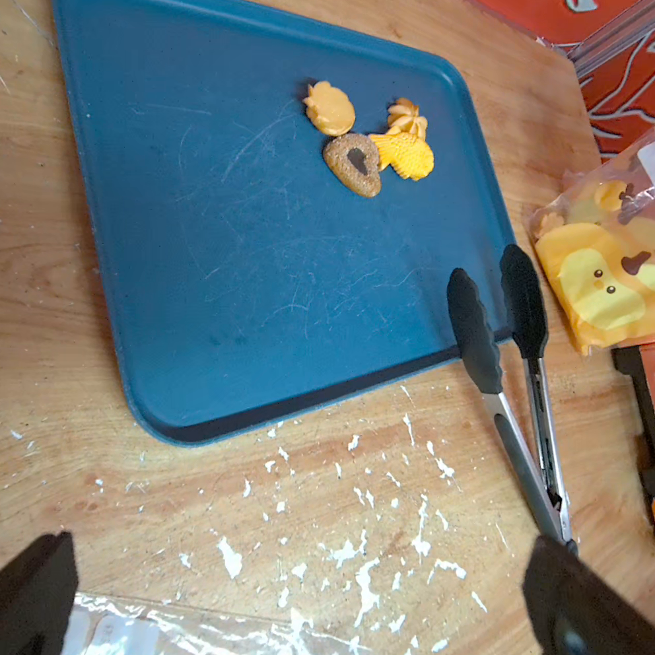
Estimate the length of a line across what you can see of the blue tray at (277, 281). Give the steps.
True size ≈ 27.4 cm
Opposite edges: (259, 5), (334, 400)
Size in pixels = √((334 − 259)² + (400 − 5)²) = 402 px
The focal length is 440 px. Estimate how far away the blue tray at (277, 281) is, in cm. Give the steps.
Distance = focal length × true size ÷ size in pixels = 440 × 27.4 ÷ 402 = 30.0 cm
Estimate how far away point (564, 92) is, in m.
0.631
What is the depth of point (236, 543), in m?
0.239
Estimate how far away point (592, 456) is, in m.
0.450
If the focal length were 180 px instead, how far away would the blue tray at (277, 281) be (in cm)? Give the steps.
Distance = focal length × true size ÷ size in pixels = 180 × 27.4 ÷ 402 = 12.3 cm
